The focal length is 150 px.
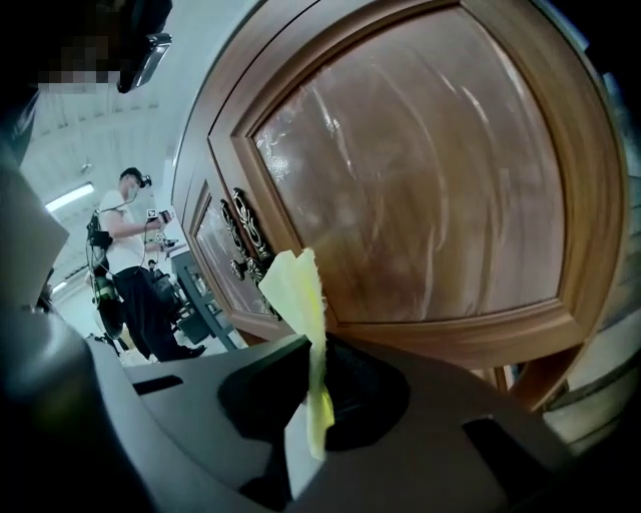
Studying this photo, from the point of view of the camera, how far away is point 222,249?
7.75 inches

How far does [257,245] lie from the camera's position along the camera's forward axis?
0.407 ft

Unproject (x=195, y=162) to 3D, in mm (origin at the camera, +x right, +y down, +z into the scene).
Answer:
(-162, -126, 145)

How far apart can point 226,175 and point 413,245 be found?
0.522 feet

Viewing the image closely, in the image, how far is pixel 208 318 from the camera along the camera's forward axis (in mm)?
824

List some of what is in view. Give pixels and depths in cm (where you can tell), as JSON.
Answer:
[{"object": "yellow cloth", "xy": [297, 291]}, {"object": "ornate handles", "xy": [249, 226], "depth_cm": 12.0}, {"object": "door", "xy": [421, 169], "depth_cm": 5.7}]

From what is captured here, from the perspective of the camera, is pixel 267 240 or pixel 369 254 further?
pixel 267 240

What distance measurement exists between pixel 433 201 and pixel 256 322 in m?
0.254

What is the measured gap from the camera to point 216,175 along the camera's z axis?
12.4 centimetres

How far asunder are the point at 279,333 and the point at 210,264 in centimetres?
20.0

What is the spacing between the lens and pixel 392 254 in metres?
0.081

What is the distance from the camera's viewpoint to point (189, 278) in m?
0.785

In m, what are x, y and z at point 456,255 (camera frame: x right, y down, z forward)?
(0.070, -0.002, 0.062)

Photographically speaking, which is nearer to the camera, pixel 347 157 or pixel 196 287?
pixel 347 157

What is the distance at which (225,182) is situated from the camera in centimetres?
12.2

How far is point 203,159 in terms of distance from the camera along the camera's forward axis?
0.130 meters

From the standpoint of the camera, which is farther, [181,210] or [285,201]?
[181,210]

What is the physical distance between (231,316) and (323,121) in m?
0.374
